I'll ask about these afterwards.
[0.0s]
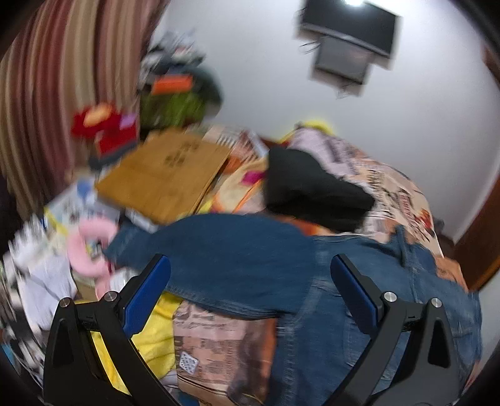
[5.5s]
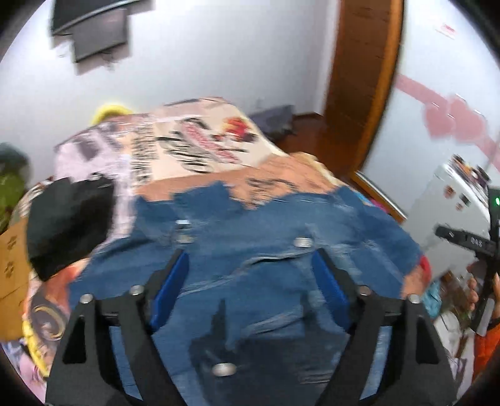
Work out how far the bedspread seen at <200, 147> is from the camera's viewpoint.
About 22.1 inches.
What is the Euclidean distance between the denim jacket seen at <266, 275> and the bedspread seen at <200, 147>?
roughly 17.9 inches
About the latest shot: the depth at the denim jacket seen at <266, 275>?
Depth: 9.0 inches.
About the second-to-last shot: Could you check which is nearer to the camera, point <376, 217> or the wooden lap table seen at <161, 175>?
Point <376, 217>, I think.
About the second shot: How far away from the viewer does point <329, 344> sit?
5.7 inches or so.
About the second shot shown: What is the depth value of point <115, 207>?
Somewhere near 13.3 inches.
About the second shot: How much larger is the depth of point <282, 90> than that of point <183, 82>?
Just about 19.7 inches.
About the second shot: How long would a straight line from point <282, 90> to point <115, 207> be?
Looks like 71.9 inches.
